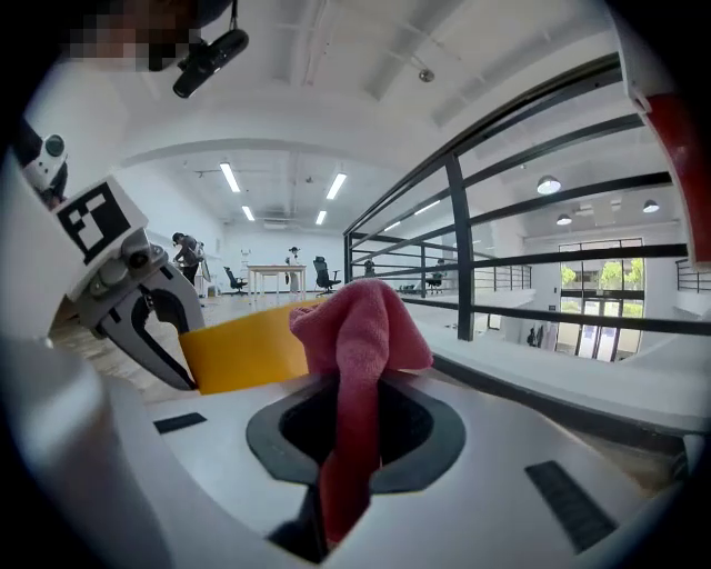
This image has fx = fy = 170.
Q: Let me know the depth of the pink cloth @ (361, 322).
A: 0.09 meters
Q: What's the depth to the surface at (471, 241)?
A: 0.61 meters
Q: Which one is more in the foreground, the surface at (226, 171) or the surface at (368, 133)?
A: the surface at (368, 133)
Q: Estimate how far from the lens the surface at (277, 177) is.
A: 3.71 meters
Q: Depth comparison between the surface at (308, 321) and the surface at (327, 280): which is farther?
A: the surface at (327, 280)
